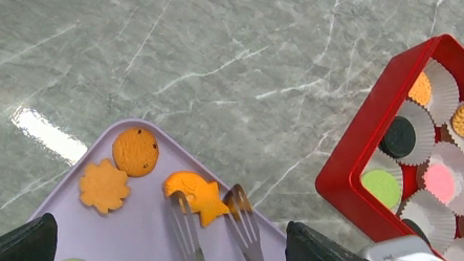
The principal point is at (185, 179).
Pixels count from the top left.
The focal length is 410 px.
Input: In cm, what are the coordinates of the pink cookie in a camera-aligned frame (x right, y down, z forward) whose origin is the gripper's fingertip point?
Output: 29.0, -1.4, 30.4
